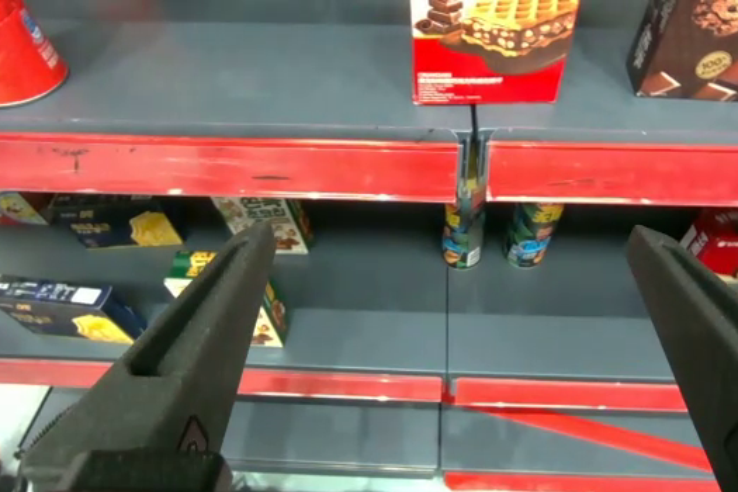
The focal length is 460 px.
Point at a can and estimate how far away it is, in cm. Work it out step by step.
Pixel: (537, 217)
Endpoints: (511, 224), (550, 240)
Size in pixels = √((550 − 511)² + (240 − 224)²) = 42 px
True size ≈ 6.3 cm
Depth = focal length × true size ÷ size in pixels = 460 × 6.3 ÷ 42 = 69.0 cm
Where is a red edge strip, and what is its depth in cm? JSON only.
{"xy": [59, 373], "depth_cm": 67.6}
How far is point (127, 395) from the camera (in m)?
0.073
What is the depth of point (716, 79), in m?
0.318
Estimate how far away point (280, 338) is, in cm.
65.1
